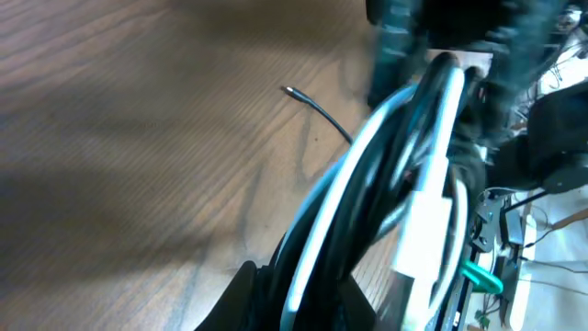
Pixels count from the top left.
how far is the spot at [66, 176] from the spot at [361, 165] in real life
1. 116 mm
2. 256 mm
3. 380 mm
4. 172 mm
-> 2
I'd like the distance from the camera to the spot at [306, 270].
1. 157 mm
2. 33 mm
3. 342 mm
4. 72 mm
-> 4
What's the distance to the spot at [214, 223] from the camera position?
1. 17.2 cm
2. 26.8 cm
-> 2
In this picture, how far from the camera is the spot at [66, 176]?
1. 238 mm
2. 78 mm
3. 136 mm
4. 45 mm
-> 1
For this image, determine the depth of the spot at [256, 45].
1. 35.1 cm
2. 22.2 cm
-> 1
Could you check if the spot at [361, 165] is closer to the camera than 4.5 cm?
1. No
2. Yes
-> 1
